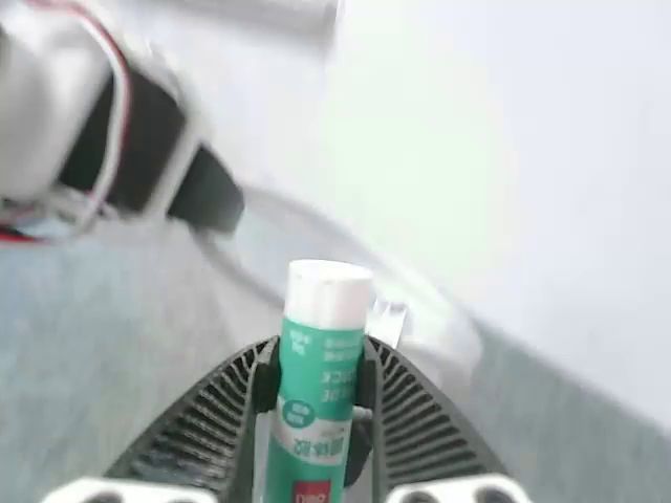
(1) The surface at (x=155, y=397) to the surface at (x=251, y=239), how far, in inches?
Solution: 9.0 inches
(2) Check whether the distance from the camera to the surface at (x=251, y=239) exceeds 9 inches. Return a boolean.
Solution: true
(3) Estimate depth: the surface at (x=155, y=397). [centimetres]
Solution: 31.8 centimetres
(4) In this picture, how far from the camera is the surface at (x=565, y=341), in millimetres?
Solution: 457 millimetres
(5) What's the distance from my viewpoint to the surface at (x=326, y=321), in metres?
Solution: 0.113 metres
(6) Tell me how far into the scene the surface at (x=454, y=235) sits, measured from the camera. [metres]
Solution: 0.530 metres
